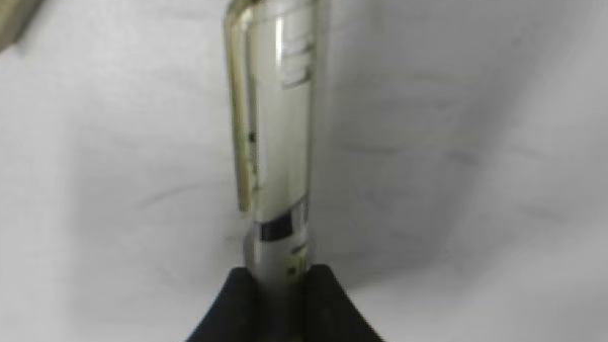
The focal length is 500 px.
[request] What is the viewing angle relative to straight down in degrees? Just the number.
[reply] 31
